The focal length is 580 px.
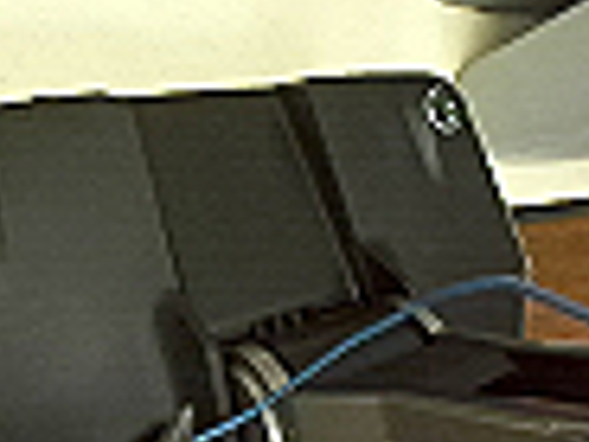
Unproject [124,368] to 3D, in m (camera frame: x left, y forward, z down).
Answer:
(0.131, 0.450, 0.113)

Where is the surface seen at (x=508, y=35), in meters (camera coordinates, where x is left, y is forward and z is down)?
(-0.369, 1.003, -0.322)

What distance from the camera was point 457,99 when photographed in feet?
2.335

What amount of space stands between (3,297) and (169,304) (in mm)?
124

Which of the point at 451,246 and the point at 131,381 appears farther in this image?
the point at 451,246

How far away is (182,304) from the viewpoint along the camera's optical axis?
478mm

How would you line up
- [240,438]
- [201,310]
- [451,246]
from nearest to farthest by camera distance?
[240,438] < [201,310] < [451,246]

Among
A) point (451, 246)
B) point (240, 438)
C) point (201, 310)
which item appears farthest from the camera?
point (451, 246)

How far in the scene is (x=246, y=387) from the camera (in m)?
0.421

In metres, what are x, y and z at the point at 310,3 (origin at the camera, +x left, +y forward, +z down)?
(-0.023, 0.858, -0.327)

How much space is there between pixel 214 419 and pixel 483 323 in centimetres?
32.9

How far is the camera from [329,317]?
1.663 ft

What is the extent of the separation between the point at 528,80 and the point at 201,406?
70.2 cm

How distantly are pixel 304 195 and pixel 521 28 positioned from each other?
2.130ft

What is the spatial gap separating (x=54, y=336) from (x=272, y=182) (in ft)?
0.837

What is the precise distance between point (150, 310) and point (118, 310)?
0.025 m

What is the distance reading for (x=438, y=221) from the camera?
643 mm

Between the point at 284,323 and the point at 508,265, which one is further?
the point at 508,265

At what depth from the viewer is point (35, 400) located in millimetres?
426

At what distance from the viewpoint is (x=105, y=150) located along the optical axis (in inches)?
19.25

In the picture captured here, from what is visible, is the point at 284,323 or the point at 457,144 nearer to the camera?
the point at 284,323

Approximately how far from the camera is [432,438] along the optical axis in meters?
0.314

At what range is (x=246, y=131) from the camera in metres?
0.604
